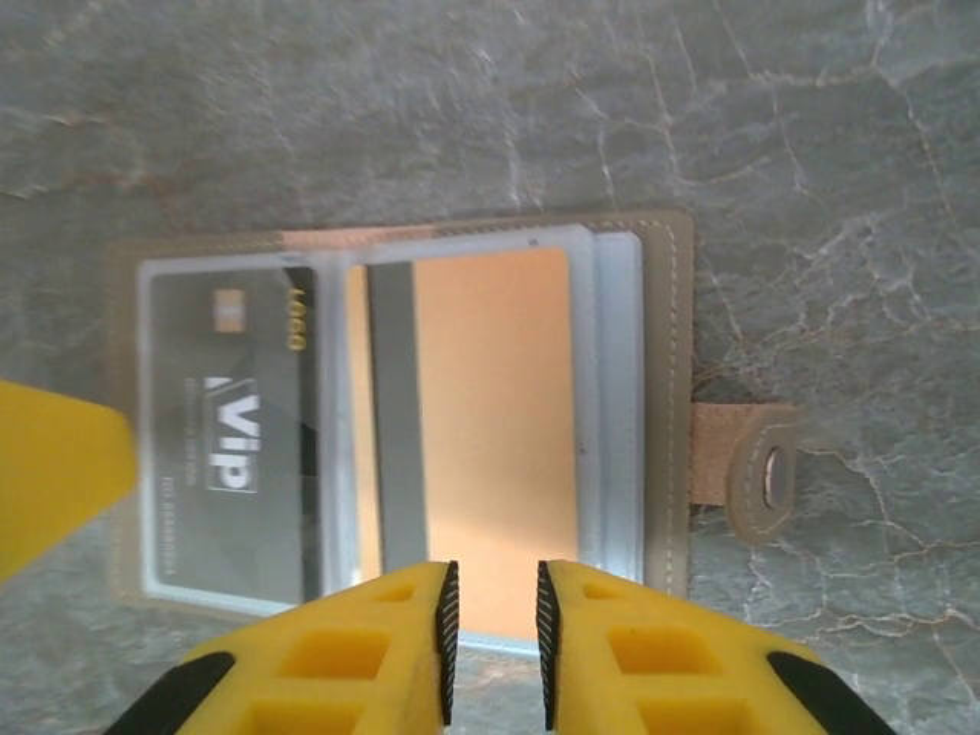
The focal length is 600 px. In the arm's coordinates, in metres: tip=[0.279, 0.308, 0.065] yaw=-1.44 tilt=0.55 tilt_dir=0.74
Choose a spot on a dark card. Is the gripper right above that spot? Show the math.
Dark card: pixel (231, 444)
Spot straight below the gripper: (555, 523)
Offset right in the image ≈ -0.086 m
Offset up in the image ≈ 0.013 m
Image right, in the arm's axes = (cos(yaw), sin(yaw)) = (cos(-1.44), sin(-1.44)) = (0.130, -0.991)
Image up, in the arm's axes = (-sin(yaw), cos(yaw)) = (0.991, 0.130)
Move = offset right · image right + offset up · image up = -0.086 · (0.130, -0.991) + 0.013 · (0.991, 0.130) = (0.002, 0.087) m
New position = tip + move = (0.279, 0.308) + (0.002, 0.087) = (0.281, 0.395) m
Distance to move = √(0.002² + 0.087²) = 0.087 m
Lined up (within 0.02 m)? 0.087 ≥ 0.02, so no
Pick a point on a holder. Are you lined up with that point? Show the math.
Holder: pixel (669, 385)
Spot straight below the gripper: (555, 523)
Offset right in the image ≈ 0.023 m
Offset up in the image ≈ 0.029 m
Image right, in the arm's axes = (cos(yaw), sin(yaw)) = (cos(-1.44), sin(-1.44)) = (0.130, -0.991)
Image up, in the arm's axes = (-sin(yaw), cos(yaw)) = (0.991, 0.130)
Move = offset right · image right + offset up · image up = 0.023 · (0.130, -0.991) + 0.029 · (0.991, 0.130) = (0.032, -0.019) m
New position = tip + move = (0.279, 0.308) + (0.032, -0.019) = (0.311, 0.289) m
Distance to move = √(0.032² + (-0.019)²) = 0.037 m
Lined up (within 0.02 m)? 0.037 ≥ 0.02, so no
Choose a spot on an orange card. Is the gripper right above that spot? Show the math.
Orange card: pixel (490, 431)
Spot straight below the gripper: (555, 523)
Offset right in the image ≈ -0.015 m
Offset up in the image ≈ 0.019 m
Image right, in the arm's axes = (cos(yaw), sin(yaw)) = (cos(-1.44), sin(-1.44)) = (0.130, -0.991)
Image up, in the arm's axes = (-sin(yaw), cos(yaw)) = (0.991, 0.130)
Move = offset right · image right + offset up · image up = -0.015 · (0.130, -0.991) + 0.019 · (0.991, 0.130) = (0.017, 0.017) m
New position = tip + move = (0.279, 0.308) + (0.017, 0.017) = (0.296, 0.325) m
Distance to move = √(0.017² + 0.017²) = 0.024 m
Lined up (within 0.02 m)? 0.024 ≥ 0.02, so no
